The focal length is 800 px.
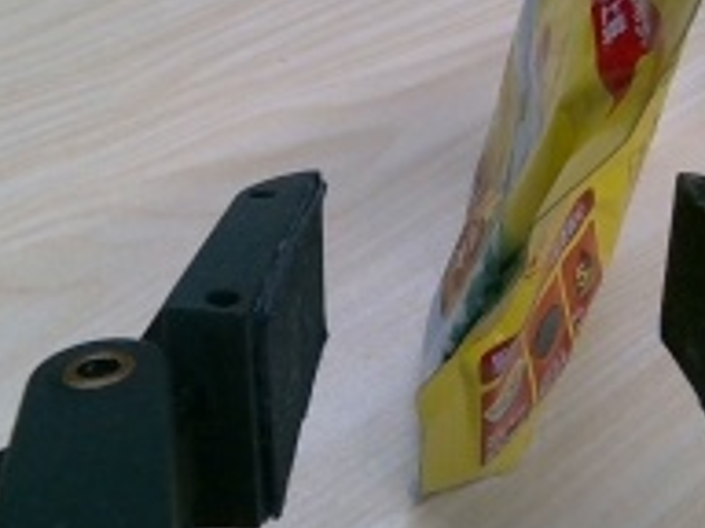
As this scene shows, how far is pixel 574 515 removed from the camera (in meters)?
0.170

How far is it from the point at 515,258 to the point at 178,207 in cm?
13.8

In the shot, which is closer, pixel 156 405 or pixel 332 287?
pixel 156 405

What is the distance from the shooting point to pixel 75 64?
26.3 cm

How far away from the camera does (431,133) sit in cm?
24.5

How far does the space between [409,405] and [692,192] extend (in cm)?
10.3

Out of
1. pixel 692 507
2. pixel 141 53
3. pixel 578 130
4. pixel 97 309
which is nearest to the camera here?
pixel 578 130

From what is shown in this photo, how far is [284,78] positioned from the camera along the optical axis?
0.855 ft

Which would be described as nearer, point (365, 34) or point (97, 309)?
point (97, 309)

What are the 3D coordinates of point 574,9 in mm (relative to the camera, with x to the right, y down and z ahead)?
(28, -33, 98)

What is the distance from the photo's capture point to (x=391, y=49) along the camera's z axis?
27.1 centimetres

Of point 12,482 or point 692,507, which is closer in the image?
point 12,482

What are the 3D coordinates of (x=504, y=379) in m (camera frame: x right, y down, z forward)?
(0.027, 0.020, 0.140)

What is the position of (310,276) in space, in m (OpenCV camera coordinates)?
(-0.005, 0.002, 0.103)

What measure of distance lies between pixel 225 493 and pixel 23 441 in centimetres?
2.5

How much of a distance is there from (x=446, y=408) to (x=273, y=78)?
0.155 m

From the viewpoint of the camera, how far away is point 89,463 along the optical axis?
0.065 meters

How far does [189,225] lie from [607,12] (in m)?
0.154

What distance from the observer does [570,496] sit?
0.173m

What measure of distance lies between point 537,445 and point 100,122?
0.519 ft

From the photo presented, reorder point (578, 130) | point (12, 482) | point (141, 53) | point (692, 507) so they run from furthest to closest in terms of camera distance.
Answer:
1. point (141, 53)
2. point (692, 507)
3. point (578, 130)
4. point (12, 482)

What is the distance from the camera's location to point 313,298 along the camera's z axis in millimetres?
106

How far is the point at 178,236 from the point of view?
21.9cm
